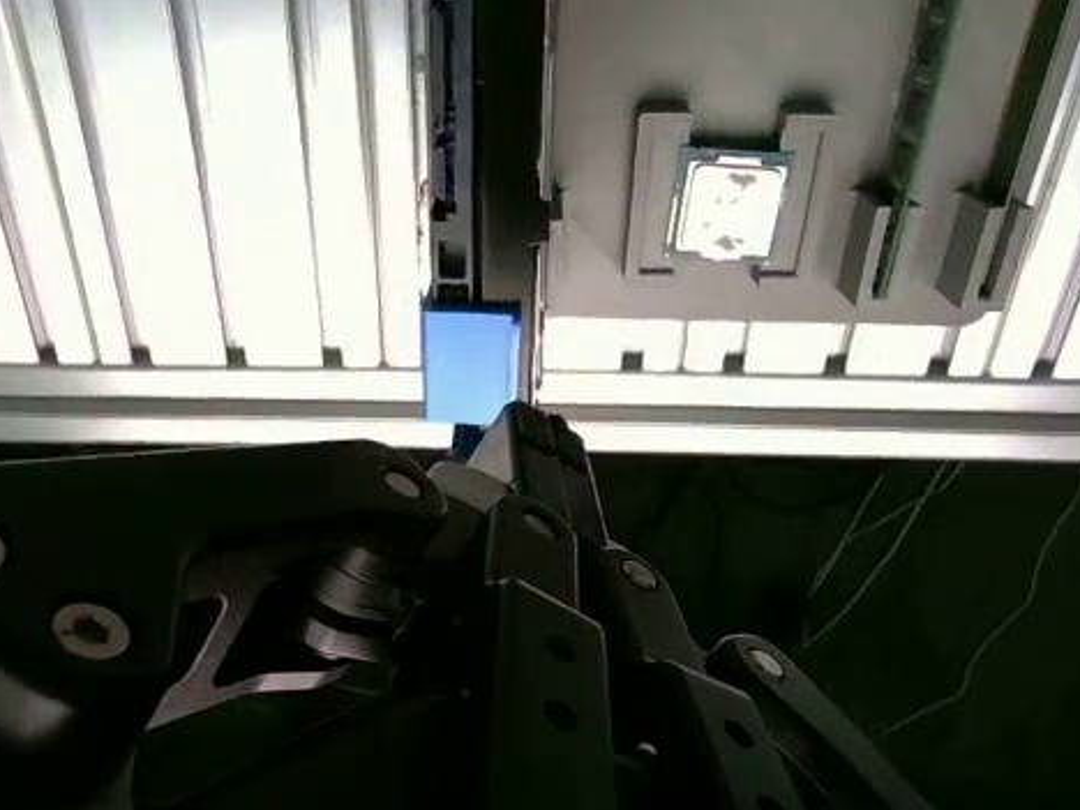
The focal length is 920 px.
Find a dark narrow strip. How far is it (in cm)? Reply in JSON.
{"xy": [506, 167], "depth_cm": 17.7}
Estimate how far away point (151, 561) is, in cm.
8.3
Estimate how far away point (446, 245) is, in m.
0.187
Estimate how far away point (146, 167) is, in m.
0.332
